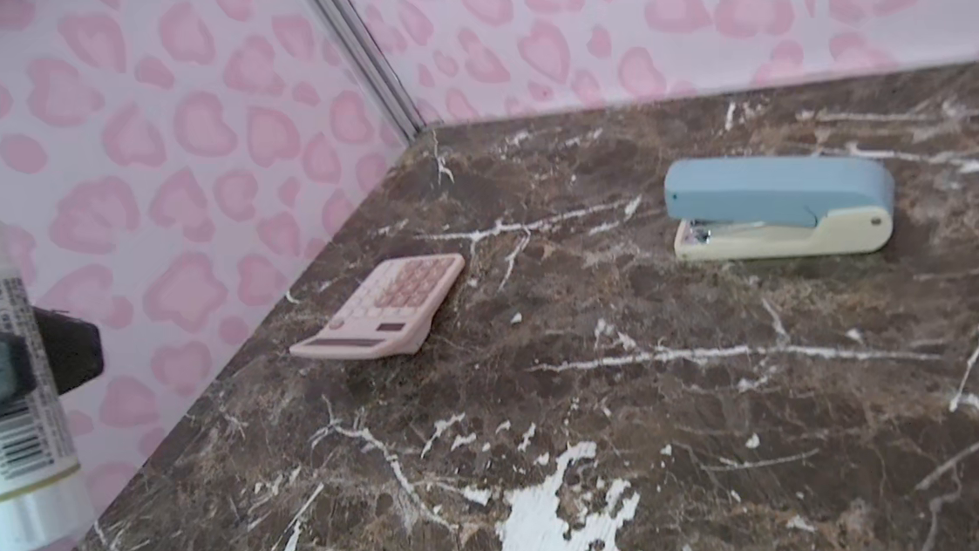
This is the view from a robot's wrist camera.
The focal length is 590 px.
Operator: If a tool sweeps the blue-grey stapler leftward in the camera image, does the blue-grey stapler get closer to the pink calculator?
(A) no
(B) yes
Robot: (B)
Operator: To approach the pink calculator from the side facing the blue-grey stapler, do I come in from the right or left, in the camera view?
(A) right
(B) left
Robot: (A)
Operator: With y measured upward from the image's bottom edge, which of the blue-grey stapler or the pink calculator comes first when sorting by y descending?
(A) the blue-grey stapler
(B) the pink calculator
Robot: (A)
